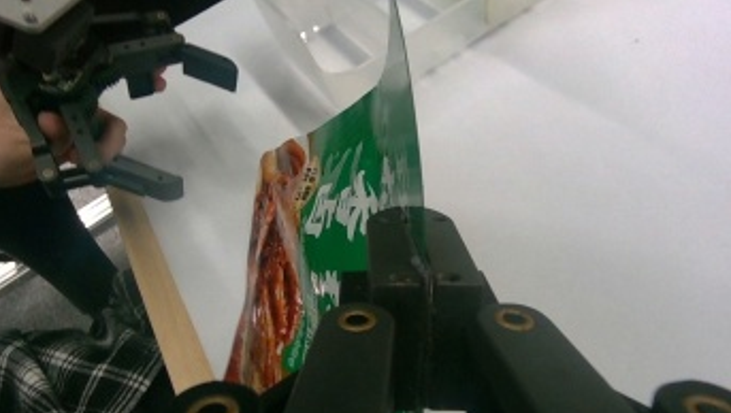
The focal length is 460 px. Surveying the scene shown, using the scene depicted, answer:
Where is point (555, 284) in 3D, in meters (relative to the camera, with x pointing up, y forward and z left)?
(-0.043, 0.257, -0.106)

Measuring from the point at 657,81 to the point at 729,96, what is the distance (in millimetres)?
42

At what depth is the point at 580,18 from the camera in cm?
36.6

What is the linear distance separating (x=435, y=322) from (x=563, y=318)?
0.194 metres

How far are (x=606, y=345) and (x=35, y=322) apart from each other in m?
1.463

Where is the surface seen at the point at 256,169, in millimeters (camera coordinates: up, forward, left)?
(29, 361, 84)

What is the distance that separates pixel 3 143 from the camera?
29.6cm

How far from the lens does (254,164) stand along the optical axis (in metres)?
0.364

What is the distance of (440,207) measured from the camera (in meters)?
0.302

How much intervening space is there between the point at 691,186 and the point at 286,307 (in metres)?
0.247

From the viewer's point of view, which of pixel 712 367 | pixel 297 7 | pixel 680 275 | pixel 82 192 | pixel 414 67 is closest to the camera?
pixel 712 367

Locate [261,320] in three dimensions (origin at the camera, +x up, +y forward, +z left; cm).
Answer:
(-6.9, 27.9, 6.3)

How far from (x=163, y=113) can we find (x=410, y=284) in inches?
16.16

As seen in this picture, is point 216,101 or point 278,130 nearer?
point 278,130

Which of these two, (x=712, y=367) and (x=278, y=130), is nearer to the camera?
(x=712, y=367)

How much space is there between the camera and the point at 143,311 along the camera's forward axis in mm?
442

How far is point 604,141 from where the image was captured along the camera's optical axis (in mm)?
300

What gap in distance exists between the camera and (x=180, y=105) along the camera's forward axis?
1.407 feet

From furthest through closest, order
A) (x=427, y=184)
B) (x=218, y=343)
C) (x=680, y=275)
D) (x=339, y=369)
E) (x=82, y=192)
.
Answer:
(x=82, y=192) → (x=427, y=184) → (x=218, y=343) → (x=680, y=275) → (x=339, y=369)

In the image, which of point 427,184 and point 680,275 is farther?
point 427,184

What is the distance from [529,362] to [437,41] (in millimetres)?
324

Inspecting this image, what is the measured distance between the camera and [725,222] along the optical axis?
0.829ft

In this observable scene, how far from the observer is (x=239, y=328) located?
28.7 centimetres
